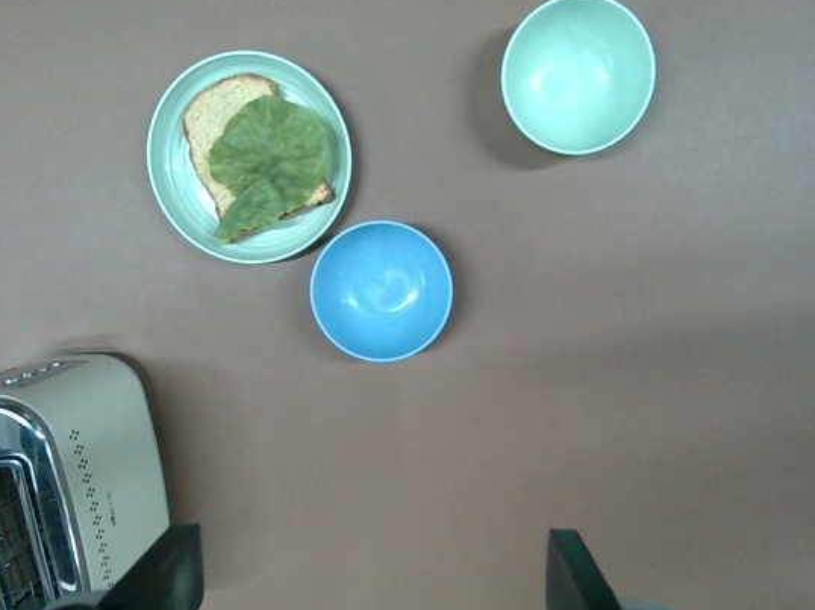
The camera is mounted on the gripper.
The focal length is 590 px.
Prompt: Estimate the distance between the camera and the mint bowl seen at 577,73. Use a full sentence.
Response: Seen from the camera, the mint bowl seen at 577,73 lies at a depth of 0.554 meters.

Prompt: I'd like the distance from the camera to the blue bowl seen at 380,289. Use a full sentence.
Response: Relative to the camera, the blue bowl seen at 380,289 sits at a depth of 0.600 meters.

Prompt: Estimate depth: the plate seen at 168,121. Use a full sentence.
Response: Along the camera's viewing axis, the plate seen at 168,121 is 0.568 meters out.

